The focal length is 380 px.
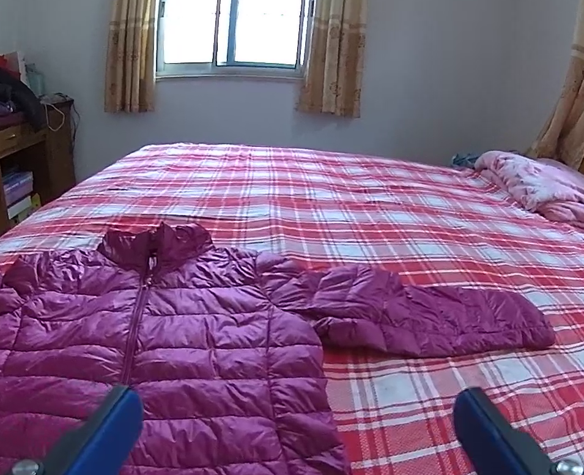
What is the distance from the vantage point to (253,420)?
0.872 feet

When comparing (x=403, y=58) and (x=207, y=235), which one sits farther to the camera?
(x=403, y=58)

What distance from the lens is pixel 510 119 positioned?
6.931 ft

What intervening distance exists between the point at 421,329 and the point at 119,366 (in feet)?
1.133

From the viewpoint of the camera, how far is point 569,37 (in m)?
1.369

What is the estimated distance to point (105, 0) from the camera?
1.845 m

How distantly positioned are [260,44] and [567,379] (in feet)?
7.743

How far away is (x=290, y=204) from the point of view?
83.9 centimetres

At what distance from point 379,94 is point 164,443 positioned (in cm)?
231.7

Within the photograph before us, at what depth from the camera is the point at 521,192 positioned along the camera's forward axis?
1086 millimetres

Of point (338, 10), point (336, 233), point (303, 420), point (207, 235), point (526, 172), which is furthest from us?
point (338, 10)

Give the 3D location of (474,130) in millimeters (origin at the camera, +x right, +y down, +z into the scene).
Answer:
(1238, -768, 2271)

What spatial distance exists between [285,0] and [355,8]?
0.458m

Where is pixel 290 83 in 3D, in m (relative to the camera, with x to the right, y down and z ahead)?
(-0.009, -0.965, 2.191)

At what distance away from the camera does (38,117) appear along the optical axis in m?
1.666

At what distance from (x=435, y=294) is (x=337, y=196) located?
0.474 meters

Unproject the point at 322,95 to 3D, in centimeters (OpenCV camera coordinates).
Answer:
(17.8, -85.0, 210.1)

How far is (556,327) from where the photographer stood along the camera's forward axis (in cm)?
46.9

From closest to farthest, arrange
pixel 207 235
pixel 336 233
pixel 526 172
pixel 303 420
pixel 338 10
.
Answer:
pixel 303 420
pixel 207 235
pixel 336 233
pixel 526 172
pixel 338 10

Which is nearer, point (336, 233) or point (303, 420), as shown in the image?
point (303, 420)

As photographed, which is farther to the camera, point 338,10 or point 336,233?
point 338,10

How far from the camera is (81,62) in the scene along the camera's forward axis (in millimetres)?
1996

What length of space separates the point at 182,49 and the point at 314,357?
7.793 feet
